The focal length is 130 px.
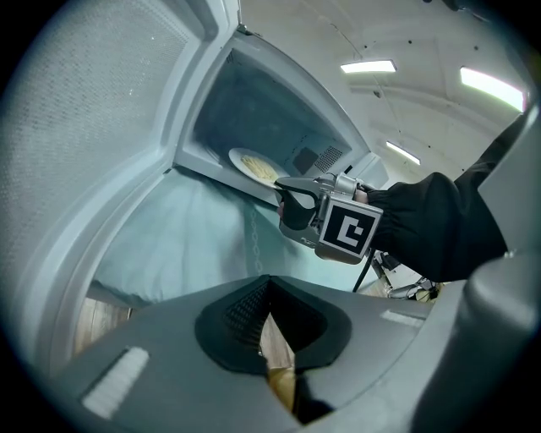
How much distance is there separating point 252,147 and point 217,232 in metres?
0.333

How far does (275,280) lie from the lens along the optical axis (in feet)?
0.317

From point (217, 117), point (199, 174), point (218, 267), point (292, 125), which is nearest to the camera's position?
point (218, 267)

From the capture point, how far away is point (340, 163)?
24.6 centimetres

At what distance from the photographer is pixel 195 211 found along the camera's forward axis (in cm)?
17.2

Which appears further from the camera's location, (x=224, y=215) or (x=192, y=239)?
(x=224, y=215)

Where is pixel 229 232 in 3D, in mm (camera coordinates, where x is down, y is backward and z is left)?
(29, -185, 61)

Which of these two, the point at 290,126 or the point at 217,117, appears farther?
the point at 290,126

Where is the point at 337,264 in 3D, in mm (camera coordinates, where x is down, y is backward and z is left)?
(144, -324, -193)

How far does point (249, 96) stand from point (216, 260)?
0.433m

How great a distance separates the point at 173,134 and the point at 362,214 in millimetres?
244

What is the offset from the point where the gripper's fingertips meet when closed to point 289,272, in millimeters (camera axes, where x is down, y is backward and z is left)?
(45, -91, -25)

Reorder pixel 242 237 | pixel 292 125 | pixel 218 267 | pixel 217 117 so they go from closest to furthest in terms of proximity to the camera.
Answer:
1. pixel 218 267
2. pixel 242 237
3. pixel 217 117
4. pixel 292 125

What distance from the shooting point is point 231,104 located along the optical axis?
0.299m

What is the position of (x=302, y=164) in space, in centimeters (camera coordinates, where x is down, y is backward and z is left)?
(-14.8, -35.8, -9.5)

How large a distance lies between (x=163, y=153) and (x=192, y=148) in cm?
7.2

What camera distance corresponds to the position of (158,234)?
0.117m

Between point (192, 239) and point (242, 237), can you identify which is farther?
point (242, 237)

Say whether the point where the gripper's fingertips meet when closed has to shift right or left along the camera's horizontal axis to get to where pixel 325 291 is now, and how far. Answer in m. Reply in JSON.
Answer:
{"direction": "right", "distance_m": 0.027}

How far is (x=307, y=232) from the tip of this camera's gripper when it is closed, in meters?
0.059

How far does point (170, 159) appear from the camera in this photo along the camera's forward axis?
0.535 ft

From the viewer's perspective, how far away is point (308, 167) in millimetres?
329

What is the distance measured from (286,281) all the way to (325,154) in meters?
0.308

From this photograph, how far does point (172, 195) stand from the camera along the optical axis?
162 mm

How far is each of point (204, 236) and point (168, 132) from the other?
0.147m

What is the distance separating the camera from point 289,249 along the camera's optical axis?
0.799 feet

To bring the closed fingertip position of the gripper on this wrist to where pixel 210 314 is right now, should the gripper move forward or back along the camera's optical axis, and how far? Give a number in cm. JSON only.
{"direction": "back", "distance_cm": 6.2}
